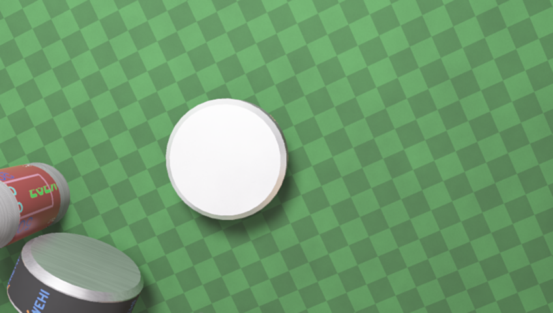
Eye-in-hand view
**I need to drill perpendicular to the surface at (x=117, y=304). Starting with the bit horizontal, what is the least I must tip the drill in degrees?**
approx. 33 degrees

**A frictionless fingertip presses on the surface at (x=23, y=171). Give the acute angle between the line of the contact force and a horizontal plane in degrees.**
approx. 0 degrees

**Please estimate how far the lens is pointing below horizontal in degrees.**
approx. 83 degrees

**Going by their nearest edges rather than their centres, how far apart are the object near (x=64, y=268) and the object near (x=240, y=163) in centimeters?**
approx. 6.5 cm

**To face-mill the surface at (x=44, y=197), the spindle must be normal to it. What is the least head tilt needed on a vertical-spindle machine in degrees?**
approx. 90 degrees

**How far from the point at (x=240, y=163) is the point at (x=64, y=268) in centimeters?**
approx. 13.4 cm

